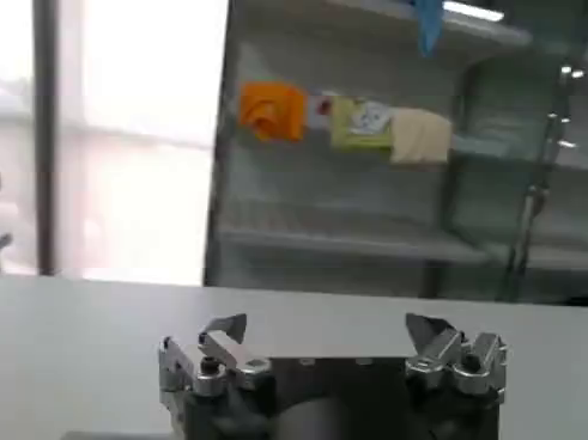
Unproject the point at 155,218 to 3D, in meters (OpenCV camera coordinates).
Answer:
(-0.599, -0.007, 1.720)

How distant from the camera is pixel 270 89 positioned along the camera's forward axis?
1091 mm

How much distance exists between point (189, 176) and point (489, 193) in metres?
1.234

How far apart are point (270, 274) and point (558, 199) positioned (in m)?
1.345

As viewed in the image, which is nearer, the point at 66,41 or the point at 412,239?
the point at 412,239

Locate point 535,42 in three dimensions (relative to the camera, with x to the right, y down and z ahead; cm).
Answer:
(77.9, -57.2, 124.7)

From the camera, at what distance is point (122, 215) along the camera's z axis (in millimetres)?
1709

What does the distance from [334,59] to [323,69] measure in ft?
0.185

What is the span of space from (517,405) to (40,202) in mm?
1804

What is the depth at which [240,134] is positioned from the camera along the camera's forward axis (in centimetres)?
146.6

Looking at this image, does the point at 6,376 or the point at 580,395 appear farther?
the point at 580,395

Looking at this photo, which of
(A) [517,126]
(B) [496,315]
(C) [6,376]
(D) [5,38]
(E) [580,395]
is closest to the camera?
(C) [6,376]

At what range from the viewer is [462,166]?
5.067 feet

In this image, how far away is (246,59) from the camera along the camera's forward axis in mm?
1436

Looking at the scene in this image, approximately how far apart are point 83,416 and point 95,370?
0.215ft

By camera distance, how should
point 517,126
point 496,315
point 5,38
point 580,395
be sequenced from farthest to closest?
point 5,38 → point 517,126 → point 496,315 → point 580,395

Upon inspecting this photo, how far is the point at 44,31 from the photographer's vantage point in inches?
59.61

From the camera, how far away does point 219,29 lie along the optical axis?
5.089ft

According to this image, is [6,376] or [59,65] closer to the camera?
[6,376]

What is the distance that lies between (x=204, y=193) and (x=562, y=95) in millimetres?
1318

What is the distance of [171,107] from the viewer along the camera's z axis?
1616 mm

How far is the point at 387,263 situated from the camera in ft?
5.385

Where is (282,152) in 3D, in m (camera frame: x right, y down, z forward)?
(-0.045, -0.255, 1.502)
